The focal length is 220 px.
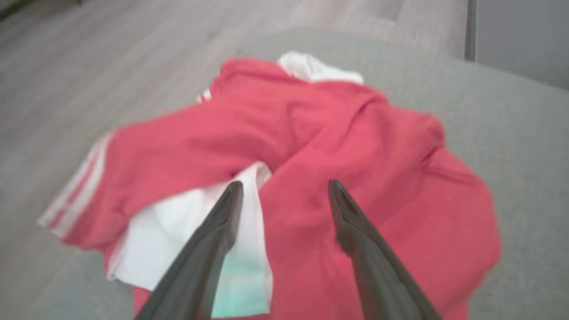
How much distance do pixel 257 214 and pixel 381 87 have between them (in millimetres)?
192

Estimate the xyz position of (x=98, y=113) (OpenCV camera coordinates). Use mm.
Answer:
(-618, -189, 701)

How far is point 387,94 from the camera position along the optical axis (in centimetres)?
21.9

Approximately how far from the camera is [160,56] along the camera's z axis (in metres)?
0.82

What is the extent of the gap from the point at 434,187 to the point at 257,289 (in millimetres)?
123

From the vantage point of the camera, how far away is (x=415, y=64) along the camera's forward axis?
0.806ft

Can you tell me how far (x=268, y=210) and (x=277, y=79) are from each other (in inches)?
4.89

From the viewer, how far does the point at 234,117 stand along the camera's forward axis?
0.14 m

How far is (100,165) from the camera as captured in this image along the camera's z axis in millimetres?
139

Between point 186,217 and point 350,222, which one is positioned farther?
point 186,217

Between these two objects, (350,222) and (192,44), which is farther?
(192,44)

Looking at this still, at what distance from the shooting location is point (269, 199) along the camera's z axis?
0.422 feet

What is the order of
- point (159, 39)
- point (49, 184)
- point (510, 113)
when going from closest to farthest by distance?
point (510, 113)
point (49, 184)
point (159, 39)

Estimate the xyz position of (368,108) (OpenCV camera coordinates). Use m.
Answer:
(0.061, -0.045, 0.157)

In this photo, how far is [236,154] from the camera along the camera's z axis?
0.462 ft

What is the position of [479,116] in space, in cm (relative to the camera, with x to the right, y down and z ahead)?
(18.8, -5.2, 20.3)

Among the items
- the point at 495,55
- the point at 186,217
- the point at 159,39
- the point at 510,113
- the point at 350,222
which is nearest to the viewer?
the point at 350,222

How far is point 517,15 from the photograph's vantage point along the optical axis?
0.49 m

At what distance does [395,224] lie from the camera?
13.4 centimetres

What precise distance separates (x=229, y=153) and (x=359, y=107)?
97 mm

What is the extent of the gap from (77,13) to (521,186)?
5.370ft

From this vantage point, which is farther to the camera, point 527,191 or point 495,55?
point 495,55

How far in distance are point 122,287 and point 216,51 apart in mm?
883
